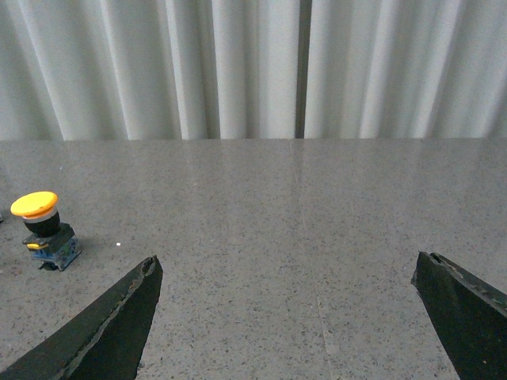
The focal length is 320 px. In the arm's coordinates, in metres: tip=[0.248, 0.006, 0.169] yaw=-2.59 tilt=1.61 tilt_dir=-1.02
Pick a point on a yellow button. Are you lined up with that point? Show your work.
Yellow button: pixel (34, 205)
Where the gripper would land if it went straight down: below the image
Gap right in the image ≈ -0.219 m
Gap up in the image ≈ 0.178 m
Image right, in the arm's axes = (cos(yaw), sin(yaw)) = (cos(-2.59), sin(-2.59)) = (-0.852, -0.524)
Image up, in the arm's axes = (-sin(yaw), cos(yaw)) = (0.524, -0.852)
Move = gap right × image right + gap up × image up = -0.219 × (-0.852, -0.524) + 0.178 × (0.524, -0.852) = (0.280, -0.037) m
Goal = tip + move = (0.248, 0.006) + (0.280, -0.037) = (0.528, -0.031) m
Length of the move = √(0.280² + (-0.037)²) = 0.282 m
Lined up (within 0.02 m)? 0.282 ≥ 0.02, so no
